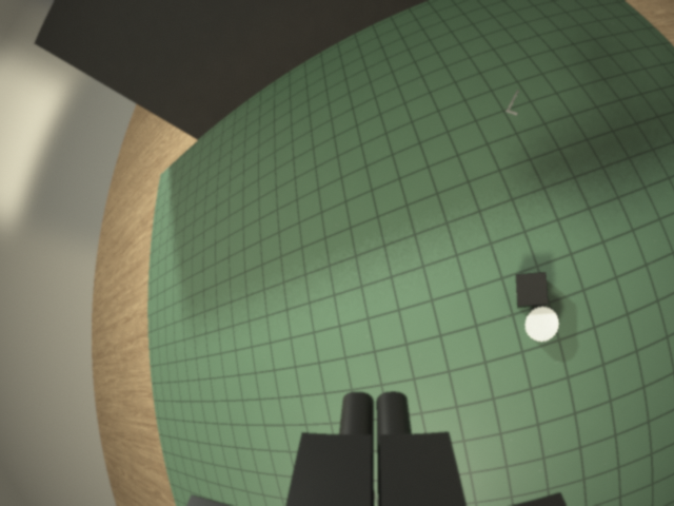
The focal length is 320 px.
In this image, which is closer: the block at <531, 290> or the hex key at <512, 103>?
Options: the block | the hex key
the block
what is the distance from camera to point <529, 77> minus the distance to point <519, 309>
Options: 0.065 m | 0.026 m | 0.041 m
0.041 m
what depth is the cap at <541, 324> at
Options: 0.227 m | 0.108 m | 0.479 m
0.227 m
how far between point <529, 77> and the hex key at <512, 103>
Options: 0.111 m | 0.054 m | 0.026 m
0.054 m
Depth-wise, point <661, 434> or point <317, 267>: which comes first?
Options: point <317, 267> | point <661, 434>
point <661, 434>
